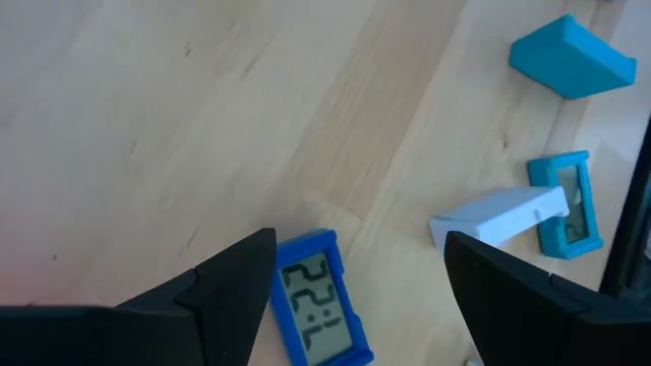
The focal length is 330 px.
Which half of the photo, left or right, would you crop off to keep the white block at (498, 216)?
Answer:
left
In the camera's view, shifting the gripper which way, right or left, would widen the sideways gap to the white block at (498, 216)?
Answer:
left
